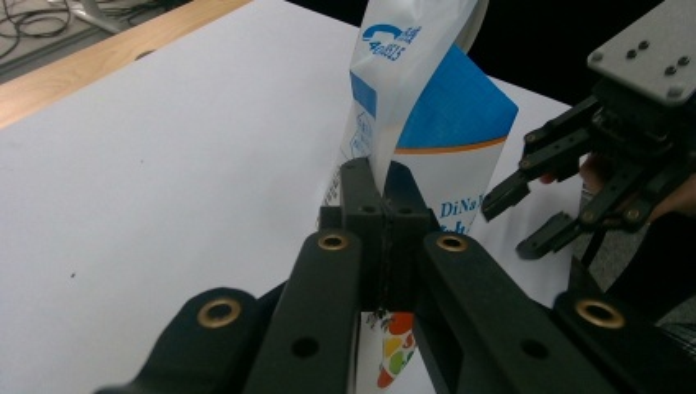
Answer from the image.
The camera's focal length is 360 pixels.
Q1. Which is at a greater distance from the camera, the pouch seen at (425, 123) or the spot at pixel (371, 202)?
A. the spot at pixel (371, 202)
B. the pouch seen at (425, 123)
A1. B. the pouch seen at (425, 123)

Q2. Which is at a greater distance from the camera, the spot at pixel (84, 370) or the spot at pixel (194, 133)?
A. the spot at pixel (84, 370)
B. the spot at pixel (194, 133)
A2. B. the spot at pixel (194, 133)

Q3. Which is at a greater distance from the camera, the spot at pixel (107, 17) or the spot at pixel (485, 207)?
A. the spot at pixel (107, 17)
B. the spot at pixel (485, 207)
A3. A. the spot at pixel (107, 17)

Q4. Which is at a greater distance from the camera, the spot at pixel (23, 322) or the spot at pixel (199, 87)?
A. the spot at pixel (23, 322)
B. the spot at pixel (199, 87)
A4. B. the spot at pixel (199, 87)

